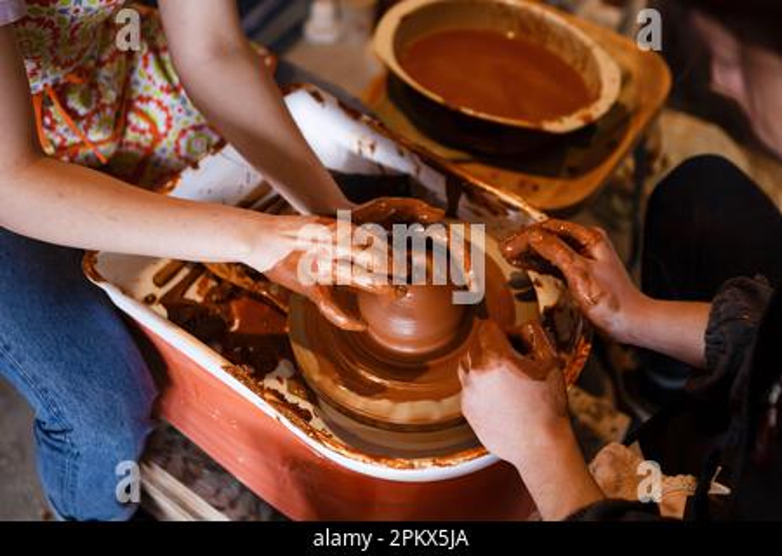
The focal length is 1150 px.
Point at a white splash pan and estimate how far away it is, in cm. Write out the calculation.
Pixel: (237, 183)
Edges: (105, 291), (539, 214)
Apparent span = sqrt((539 - 105)^2 + (291 - 214)^2) = 441 px
True span: about 49.6 cm
Depth = focal length * true span / apparent span = 1150 * 49.6 / 441 = 129.3 cm
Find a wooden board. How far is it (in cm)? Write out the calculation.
Pixel: (569, 158)
Edges: (423, 152), (662, 103)
Apparent span = sqrt((662 - 423)^2 + (152 - 103)^2) = 244 px
True span: about 30.4 cm
Depth = focal length * true span / apparent span = 1150 * 30.4 / 244 = 143.3 cm
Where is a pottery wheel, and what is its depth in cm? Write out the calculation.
Pixel: (391, 372)
Edges: (306, 379), (511, 324)
Apparent span = sqrt((511 - 306)^2 + (379 - 324)^2) = 212 px
True span: about 21.5 cm
Depth = focal length * true span / apparent span = 1150 * 21.5 / 212 = 116.6 cm
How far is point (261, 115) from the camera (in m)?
1.221
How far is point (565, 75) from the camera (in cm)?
147.7
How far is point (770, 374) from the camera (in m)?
0.918
